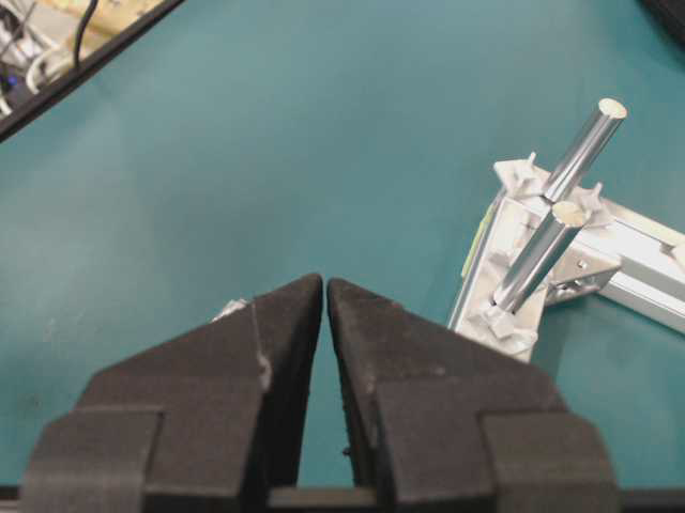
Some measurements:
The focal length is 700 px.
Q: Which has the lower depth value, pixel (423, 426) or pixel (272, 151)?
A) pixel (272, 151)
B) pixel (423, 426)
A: B
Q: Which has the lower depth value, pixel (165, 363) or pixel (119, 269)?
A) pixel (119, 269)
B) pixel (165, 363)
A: B
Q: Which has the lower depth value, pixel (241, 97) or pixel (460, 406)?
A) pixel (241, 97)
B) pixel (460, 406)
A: B
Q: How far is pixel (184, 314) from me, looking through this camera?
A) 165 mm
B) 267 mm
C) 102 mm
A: B
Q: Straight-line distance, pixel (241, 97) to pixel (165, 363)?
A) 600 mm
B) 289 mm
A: B
